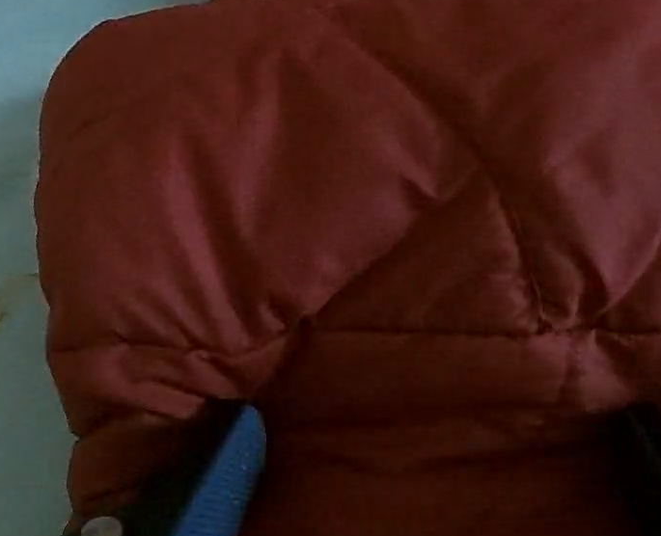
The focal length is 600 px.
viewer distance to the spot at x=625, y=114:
95 mm.
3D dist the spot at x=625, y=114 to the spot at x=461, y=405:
61 mm.
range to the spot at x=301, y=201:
103 mm.
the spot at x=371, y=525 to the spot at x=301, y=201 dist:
59 mm.
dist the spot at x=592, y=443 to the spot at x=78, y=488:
100 mm.
